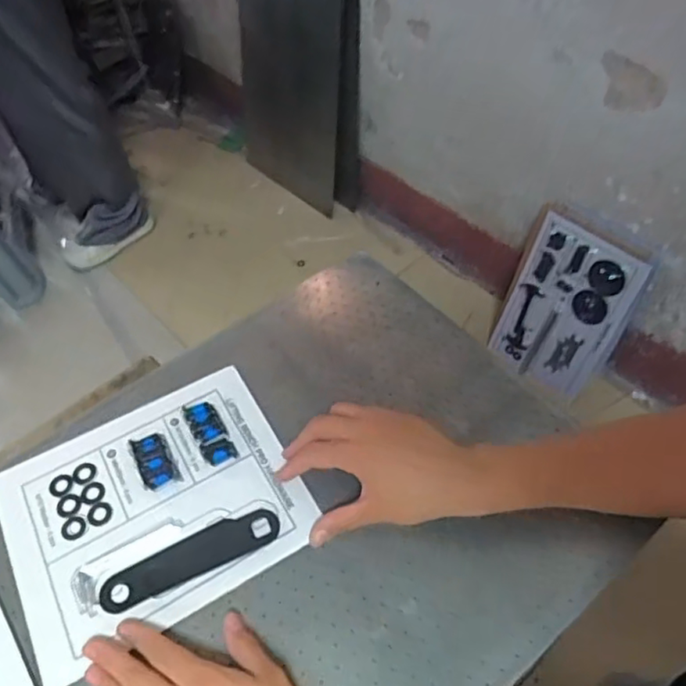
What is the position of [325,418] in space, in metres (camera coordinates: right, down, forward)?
(-0.015, 0.062, 0.496)

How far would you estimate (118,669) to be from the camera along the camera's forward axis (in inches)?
16.33

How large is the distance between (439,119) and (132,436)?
1.14m

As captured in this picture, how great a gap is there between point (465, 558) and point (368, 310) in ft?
0.85

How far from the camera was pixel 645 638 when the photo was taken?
1.08m

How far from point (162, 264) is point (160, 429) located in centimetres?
133.8

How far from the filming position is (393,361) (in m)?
0.59

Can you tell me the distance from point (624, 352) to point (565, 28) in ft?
2.21

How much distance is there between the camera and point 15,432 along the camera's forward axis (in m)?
1.45

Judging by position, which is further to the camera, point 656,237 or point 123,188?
point 123,188

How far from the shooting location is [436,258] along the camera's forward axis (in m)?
1.67

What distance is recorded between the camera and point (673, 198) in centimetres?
103.5

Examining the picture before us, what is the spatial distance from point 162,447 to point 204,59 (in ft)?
6.08

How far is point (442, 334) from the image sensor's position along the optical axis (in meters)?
0.61

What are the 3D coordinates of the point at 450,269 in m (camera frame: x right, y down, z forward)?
(0.293, -0.201, 1.661)

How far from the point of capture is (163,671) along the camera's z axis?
0.40 metres

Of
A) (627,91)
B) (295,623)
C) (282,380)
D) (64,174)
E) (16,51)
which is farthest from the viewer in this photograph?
(64,174)

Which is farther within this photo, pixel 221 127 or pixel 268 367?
pixel 221 127

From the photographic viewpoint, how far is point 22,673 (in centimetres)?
42.8

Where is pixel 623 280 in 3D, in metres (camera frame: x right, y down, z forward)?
(0.550, -0.122, 1.190)

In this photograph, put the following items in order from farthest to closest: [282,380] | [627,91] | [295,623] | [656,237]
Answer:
1. [656,237]
2. [627,91]
3. [282,380]
4. [295,623]

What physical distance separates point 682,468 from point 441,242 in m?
1.24

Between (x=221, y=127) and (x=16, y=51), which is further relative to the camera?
(x=221, y=127)
